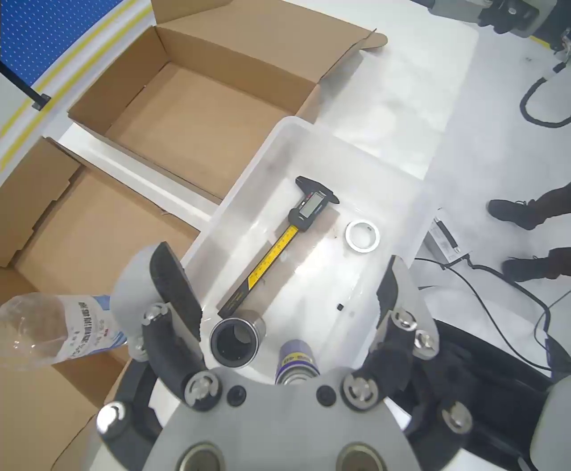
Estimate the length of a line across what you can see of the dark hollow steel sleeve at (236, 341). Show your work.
True size ≈ 5.2 cm
Edges: (209, 341), (261, 342)
Size in pixels = √((261 - 209)² + (342 - 341)²) = 52 px
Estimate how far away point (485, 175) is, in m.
1.085
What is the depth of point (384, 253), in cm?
30.3
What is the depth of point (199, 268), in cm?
23.6
